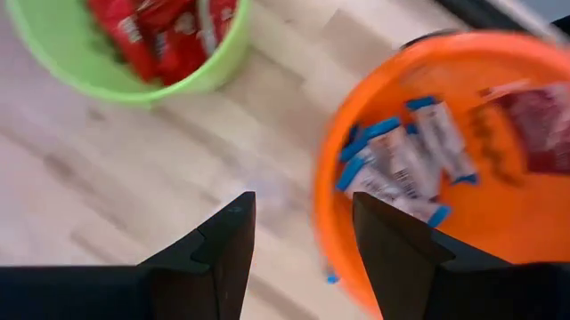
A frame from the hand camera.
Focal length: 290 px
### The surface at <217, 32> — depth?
24.6 cm

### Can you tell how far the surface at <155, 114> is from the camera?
29.0 cm

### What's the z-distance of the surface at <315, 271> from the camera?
29.6 cm

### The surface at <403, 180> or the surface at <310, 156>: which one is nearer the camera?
the surface at <403, 180>

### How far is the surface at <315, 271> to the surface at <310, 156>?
11.9 cm

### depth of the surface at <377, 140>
23.2 cm

